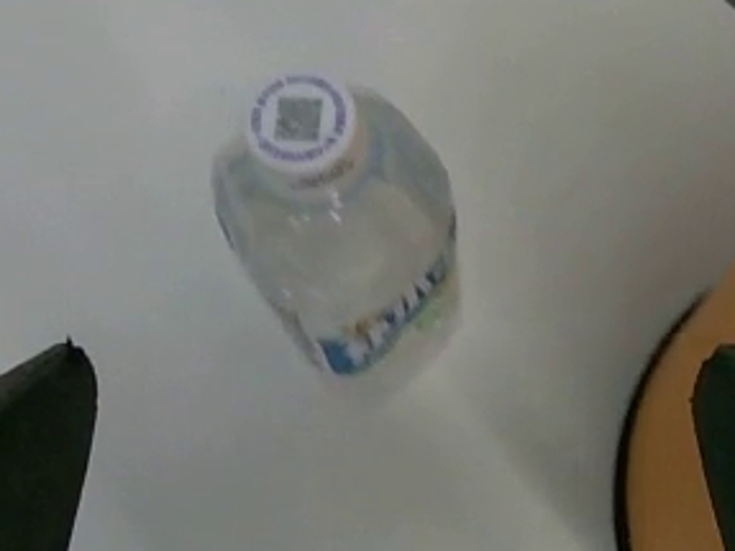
[request] Does the white cap at x=300, y=121 come in narrower than 50 mm? True or false?
[reply] True
[request] As the camera sees it, how much left or right, up or down, and forward or back does the white cap at x=300, y=121 need to travel to get to the white-capped bottle at x=334, y=190?
[reply] Right 7 mm, down 17 mm, forward 10 mm
